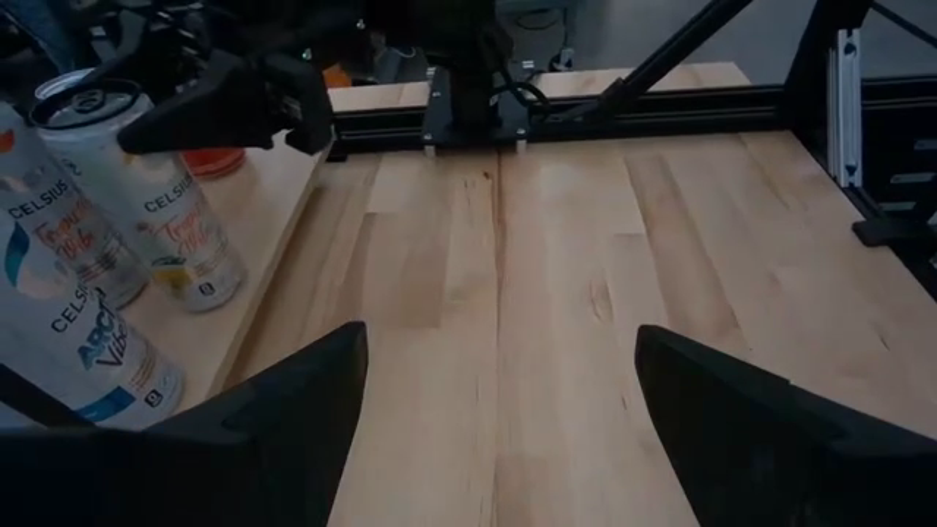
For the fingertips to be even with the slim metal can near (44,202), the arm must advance 20.0 centimeters.
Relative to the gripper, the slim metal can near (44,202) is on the left.
